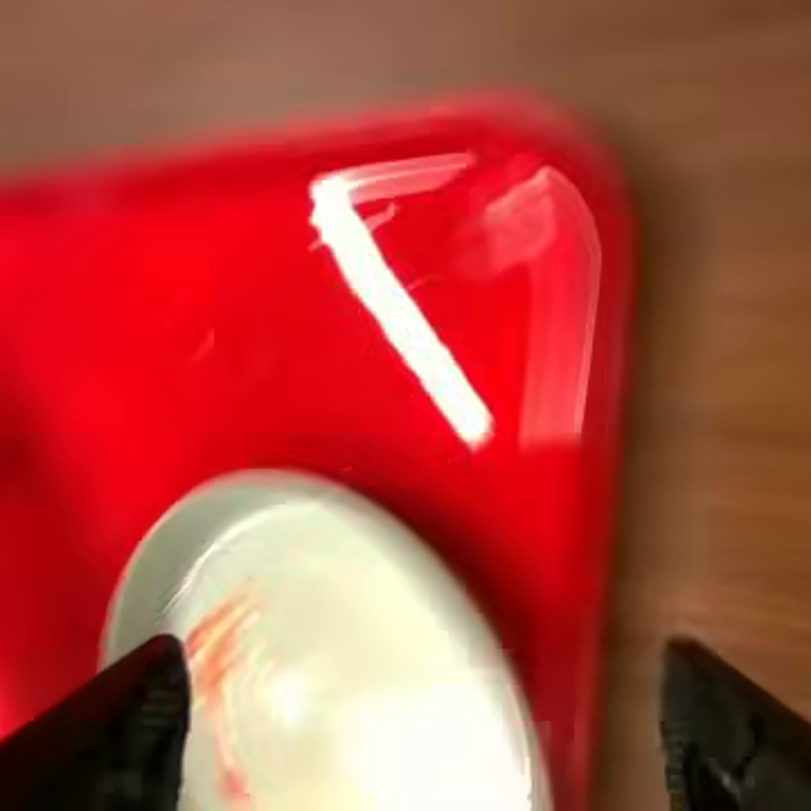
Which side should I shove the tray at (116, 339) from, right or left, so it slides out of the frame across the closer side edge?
right
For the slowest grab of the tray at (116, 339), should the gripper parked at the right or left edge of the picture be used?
right
